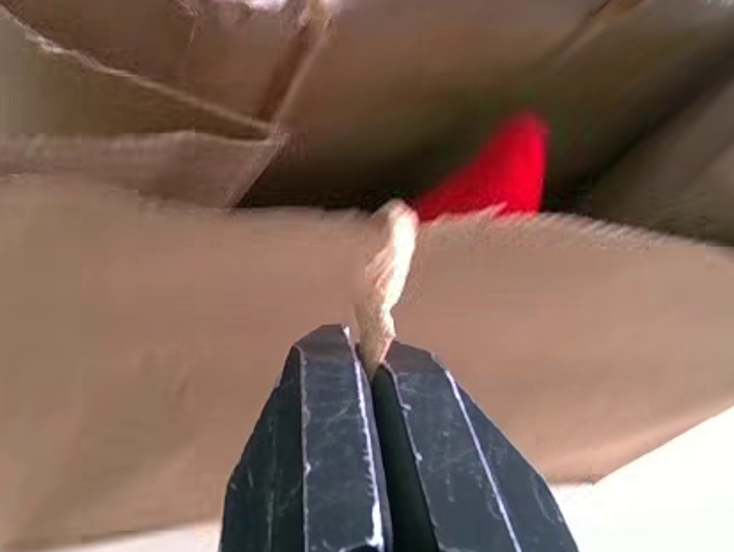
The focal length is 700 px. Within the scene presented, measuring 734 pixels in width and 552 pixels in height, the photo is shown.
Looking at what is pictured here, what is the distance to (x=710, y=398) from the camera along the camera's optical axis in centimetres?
20.2

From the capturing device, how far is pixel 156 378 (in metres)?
0.124

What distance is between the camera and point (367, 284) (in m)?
0.091

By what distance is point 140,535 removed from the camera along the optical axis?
0.550ft

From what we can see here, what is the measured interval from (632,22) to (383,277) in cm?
11.8

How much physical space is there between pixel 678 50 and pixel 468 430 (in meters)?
0.142

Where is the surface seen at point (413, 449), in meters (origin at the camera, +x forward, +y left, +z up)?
(0.067, -0.004, -0.016)

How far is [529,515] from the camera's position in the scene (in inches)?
2.50

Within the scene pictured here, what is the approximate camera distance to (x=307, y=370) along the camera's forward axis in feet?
0.247

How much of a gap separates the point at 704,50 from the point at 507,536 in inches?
6.02

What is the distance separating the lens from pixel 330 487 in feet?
0.202

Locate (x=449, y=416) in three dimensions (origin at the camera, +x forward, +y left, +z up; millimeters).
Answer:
(72, -8, -14)

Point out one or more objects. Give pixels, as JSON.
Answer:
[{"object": "red plush toy", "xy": [493, 167]}]

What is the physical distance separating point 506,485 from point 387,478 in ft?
0.036

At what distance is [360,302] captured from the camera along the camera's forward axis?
0.292 feet
